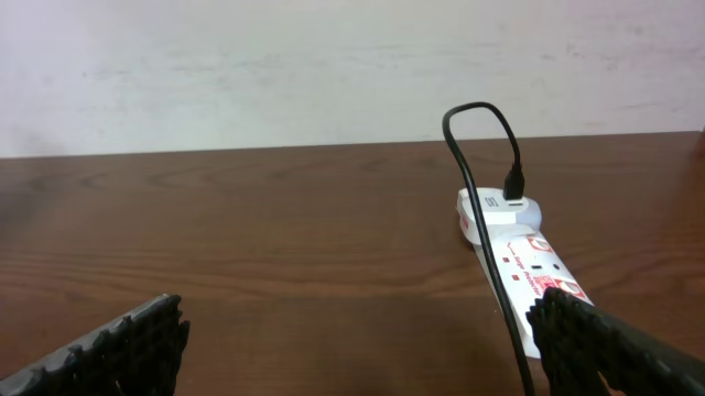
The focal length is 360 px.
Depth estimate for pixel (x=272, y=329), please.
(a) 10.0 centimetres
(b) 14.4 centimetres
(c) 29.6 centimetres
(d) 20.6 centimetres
c
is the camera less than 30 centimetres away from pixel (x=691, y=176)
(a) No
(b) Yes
a
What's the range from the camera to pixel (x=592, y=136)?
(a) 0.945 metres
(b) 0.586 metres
b
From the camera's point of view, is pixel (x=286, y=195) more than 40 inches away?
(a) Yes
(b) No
b
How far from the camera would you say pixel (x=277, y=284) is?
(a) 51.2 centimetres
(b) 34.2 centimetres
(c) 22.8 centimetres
b
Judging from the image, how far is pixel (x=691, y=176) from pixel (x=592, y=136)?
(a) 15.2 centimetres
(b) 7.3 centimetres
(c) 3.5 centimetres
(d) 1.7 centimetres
a
